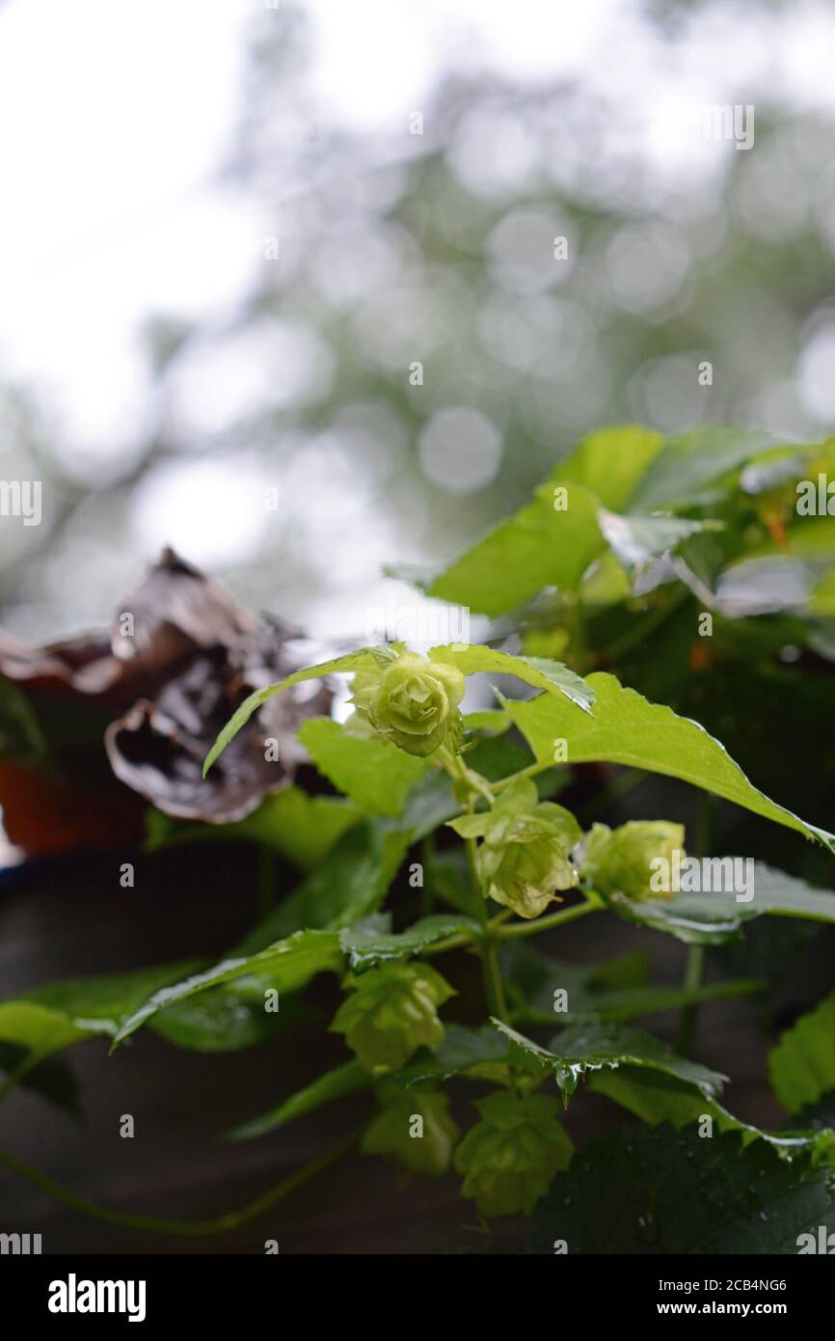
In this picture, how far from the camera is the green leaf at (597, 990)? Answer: 0.472 metres
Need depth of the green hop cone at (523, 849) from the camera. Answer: 0.344 metres
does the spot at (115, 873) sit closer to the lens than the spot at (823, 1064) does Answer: no
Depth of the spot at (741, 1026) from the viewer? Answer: 0.488 metres
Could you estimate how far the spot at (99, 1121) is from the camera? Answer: 0.470 metres
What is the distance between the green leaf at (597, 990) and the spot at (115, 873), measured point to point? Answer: 0.158 metres
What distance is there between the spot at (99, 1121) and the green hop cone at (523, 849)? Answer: 0.197 metres
